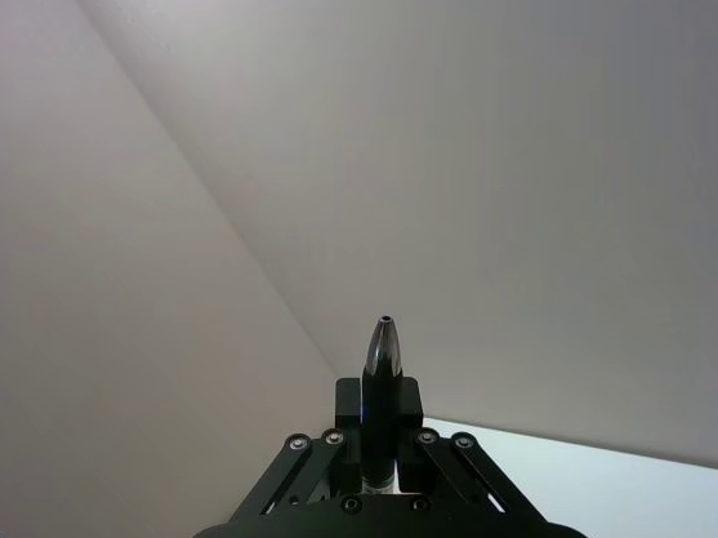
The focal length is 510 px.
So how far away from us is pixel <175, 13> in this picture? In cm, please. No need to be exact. Depth: 63 cm.
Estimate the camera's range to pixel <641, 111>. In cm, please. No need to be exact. It's roughly 29 cm from the lens.
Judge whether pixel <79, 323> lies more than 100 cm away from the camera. Nope.
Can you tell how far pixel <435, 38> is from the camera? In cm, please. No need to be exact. I'd estimate 37 cm.
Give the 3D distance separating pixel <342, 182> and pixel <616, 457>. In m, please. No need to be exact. approx 0.39 m
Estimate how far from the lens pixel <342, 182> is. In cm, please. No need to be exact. I'd estimate 57 cm.
